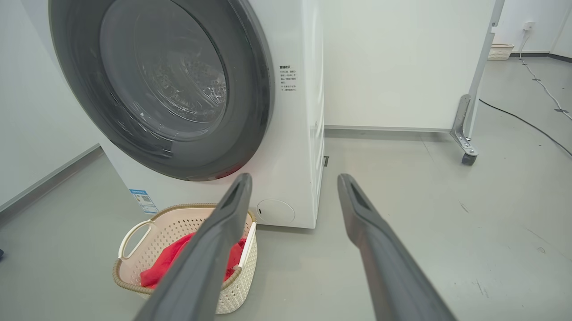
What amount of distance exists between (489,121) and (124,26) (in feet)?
5.059

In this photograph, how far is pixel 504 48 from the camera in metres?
2.150

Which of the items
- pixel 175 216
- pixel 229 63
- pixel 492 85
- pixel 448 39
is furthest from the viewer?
pixel 492 85

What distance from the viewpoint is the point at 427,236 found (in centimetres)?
59.4

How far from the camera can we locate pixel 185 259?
6.3 cm

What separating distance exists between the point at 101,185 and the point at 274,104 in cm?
93.9

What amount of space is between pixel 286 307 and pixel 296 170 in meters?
0.301

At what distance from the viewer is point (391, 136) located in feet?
3.472

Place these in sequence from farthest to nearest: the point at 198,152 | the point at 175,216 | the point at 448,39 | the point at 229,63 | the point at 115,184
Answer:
the point at 115,184 > the point at 448,39 > the point at 175,216 > the point at 198,152 > the point at 229,63

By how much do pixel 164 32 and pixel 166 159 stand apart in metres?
0.269

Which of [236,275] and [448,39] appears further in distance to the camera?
[448,39]

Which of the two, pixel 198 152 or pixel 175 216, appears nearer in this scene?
pixel 198 152

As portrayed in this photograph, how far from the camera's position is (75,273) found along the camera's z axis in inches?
23.10

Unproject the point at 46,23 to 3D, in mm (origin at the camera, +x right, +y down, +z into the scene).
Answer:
(-491, -282, 417)

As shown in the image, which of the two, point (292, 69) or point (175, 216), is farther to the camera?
point (175, 216)

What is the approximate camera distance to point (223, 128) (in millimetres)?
442

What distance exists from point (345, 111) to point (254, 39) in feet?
2.458

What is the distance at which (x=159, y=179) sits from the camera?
2.003 feet

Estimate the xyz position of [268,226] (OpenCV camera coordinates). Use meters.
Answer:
(-0.049, 0.203, 0.663)

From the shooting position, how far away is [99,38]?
1.389 feet

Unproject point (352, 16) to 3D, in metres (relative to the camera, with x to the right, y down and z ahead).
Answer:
(0.240, -0.515, 0.775)

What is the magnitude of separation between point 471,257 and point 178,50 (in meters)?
0.832

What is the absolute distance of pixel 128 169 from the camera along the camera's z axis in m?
0.613
